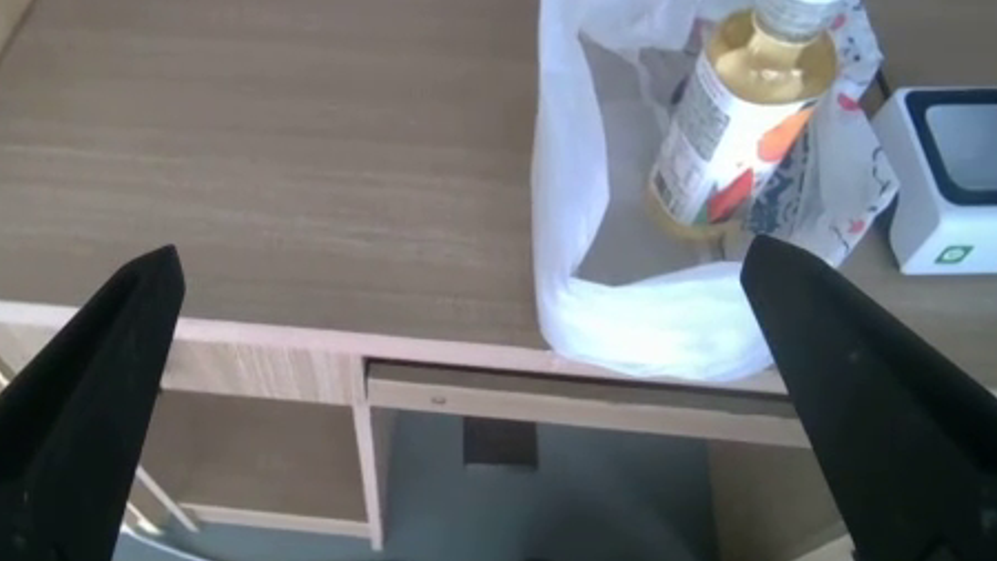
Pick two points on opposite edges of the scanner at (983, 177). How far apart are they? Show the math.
Actual size ≈ 12.0 cm
Edge pixels: (981, 87), (986, 273)
Size in the image = sqrt((986 - 981)^2 + (273 - 87)^2) = 186 px
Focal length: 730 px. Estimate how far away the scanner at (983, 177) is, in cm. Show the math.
Distance from the camera = focal length * actual size / size in the image = 730 * 12.0 / 186 = 47.1 cm
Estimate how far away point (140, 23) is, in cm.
58.8
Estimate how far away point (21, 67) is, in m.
0.558
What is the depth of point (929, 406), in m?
0.086
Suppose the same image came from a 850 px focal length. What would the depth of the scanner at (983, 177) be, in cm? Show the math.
Distance from the camera = focal length * actual size / size in the image = 850 * 12.0 / 186 = 54.8 cm
